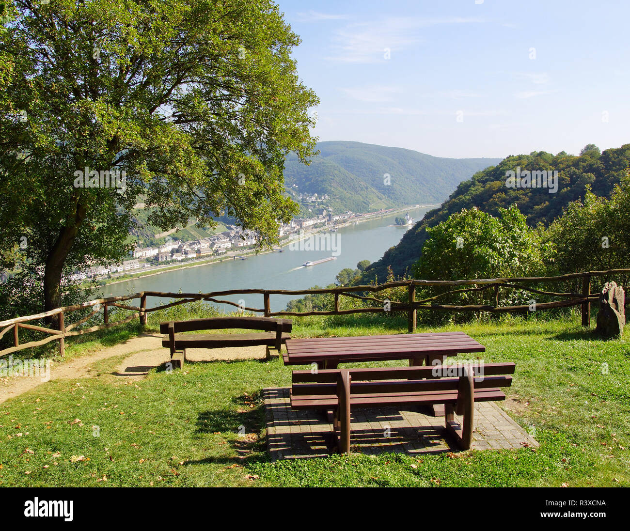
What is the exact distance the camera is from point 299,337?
9.08 meters

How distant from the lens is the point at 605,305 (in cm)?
769

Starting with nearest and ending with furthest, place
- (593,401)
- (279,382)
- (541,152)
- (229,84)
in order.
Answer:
(593,401) < (279,382) < (229,84) < (541,152)

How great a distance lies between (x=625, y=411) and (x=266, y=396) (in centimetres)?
432

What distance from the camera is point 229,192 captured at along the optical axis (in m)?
9.98

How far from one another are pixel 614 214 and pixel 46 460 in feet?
42.1

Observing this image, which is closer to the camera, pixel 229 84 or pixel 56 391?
pixel 56 391

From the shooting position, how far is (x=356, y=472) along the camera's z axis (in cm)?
389

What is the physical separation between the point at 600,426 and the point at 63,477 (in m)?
5.43

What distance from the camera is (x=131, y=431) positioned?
5.00m

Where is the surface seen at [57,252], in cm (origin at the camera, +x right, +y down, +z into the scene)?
(-575, -30, 979)

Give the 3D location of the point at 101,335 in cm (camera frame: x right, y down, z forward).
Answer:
(-464, 153, 951)

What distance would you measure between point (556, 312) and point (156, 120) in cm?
938

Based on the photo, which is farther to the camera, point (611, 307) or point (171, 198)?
point (171, 198)

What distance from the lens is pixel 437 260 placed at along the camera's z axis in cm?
1148

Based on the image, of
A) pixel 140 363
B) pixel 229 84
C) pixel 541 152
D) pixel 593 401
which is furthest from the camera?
pixel 541 152

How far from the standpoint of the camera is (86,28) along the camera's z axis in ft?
25.9

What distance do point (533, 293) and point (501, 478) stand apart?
8080 mm

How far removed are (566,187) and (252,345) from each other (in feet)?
114

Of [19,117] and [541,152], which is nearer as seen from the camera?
[19,117]

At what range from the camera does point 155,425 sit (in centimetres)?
517

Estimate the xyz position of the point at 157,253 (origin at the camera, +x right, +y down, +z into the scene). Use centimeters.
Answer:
(-1381, -108, 3847)

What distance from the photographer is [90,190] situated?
8133mm
